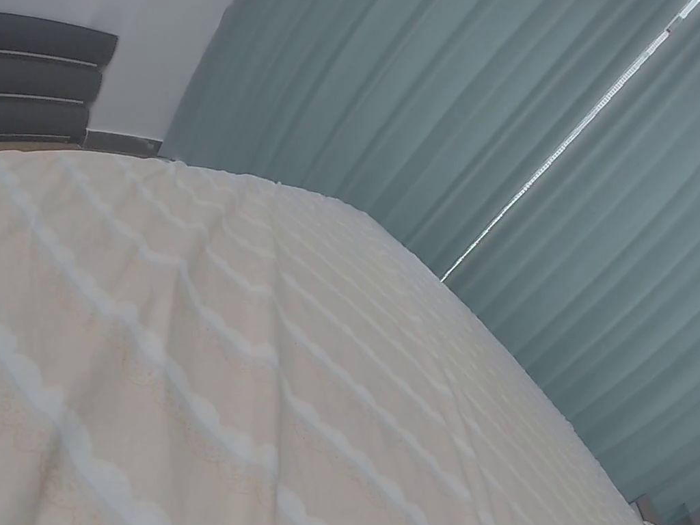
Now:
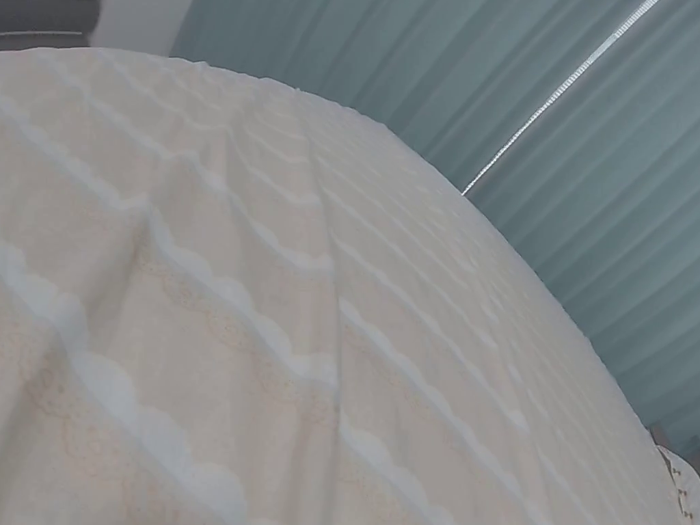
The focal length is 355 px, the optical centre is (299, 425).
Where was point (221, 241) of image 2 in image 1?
[148, 437]
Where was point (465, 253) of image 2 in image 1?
[442, 365]
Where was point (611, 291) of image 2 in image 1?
[595, 368]
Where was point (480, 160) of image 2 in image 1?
[463, 242]
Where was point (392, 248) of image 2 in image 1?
[358, 390]
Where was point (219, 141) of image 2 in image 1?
[171, 275]
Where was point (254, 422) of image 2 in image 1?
out of view
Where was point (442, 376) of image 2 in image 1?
out of view
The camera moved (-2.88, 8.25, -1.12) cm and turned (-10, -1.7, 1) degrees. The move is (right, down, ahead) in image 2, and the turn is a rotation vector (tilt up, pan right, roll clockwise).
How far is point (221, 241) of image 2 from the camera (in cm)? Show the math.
In image 1: (148, 437)
Lens distortion: too large to triangulate
Estimated depth ≈ 18.8 cm
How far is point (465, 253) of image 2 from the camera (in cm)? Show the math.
In image 1: (442, 365)
Lens distortion: too large to triangulate
Estimated depth ≈ 46.6 cm
